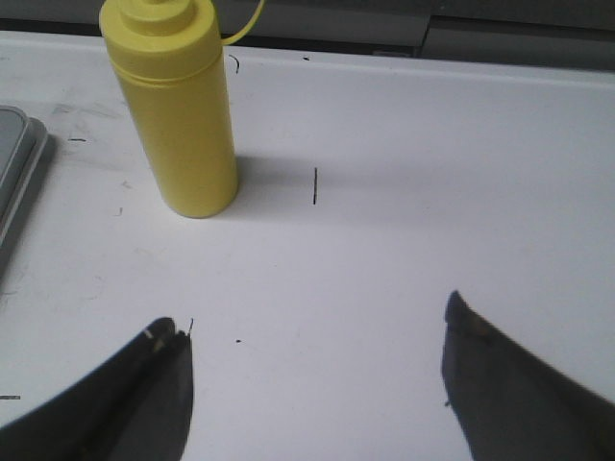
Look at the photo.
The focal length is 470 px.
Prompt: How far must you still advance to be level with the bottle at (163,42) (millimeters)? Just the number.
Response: 157

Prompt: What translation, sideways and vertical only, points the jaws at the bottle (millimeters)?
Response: 75 to the left, 70 up

